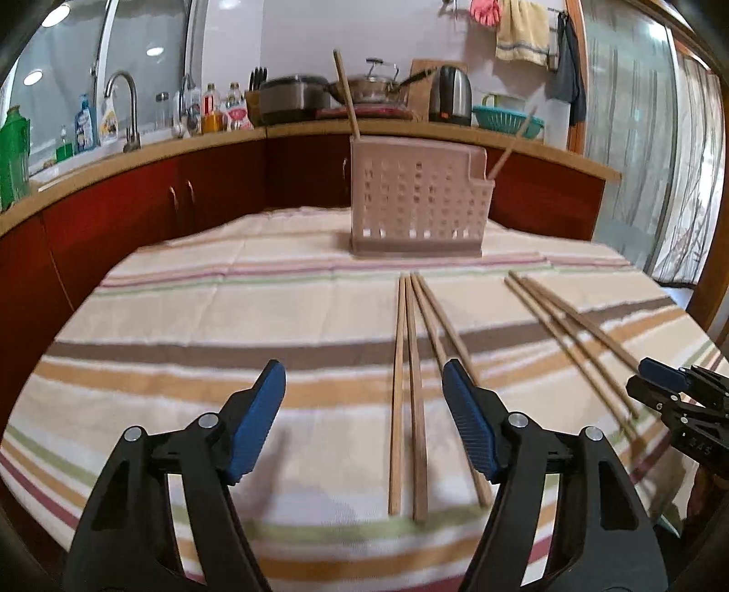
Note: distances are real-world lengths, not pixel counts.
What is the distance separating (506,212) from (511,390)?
649 millimetres

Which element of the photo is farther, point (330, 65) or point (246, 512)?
point (330, 65)

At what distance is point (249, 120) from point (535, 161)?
1.113m

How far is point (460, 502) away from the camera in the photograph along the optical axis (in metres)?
0.116

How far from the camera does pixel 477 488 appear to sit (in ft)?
0.400

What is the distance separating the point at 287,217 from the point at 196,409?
1.431 ft

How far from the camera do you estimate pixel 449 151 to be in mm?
282

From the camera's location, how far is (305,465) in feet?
0.449

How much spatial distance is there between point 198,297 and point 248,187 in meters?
0.723

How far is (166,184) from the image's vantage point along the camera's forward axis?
1.833 ft

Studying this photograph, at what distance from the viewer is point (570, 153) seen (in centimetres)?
51.1

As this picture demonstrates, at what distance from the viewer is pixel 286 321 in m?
0.245

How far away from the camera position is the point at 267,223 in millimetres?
502

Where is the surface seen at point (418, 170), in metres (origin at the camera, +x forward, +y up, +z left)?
(0.295, 0.141, -0.060)

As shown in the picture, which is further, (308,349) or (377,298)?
(377,298)

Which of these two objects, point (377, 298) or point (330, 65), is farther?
point (330, 65)

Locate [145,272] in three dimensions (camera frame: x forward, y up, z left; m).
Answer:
(0.320, 0.033, 0.322)

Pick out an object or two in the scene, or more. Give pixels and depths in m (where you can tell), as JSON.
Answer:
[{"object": "striped tablecloth", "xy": [182, 319], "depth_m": 0.239}, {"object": "wooden counter", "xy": [138, 156]}, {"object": "glass door", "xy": [638, 137]}, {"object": "pink perforated utensil holder", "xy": [419, 201], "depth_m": 0.317}]
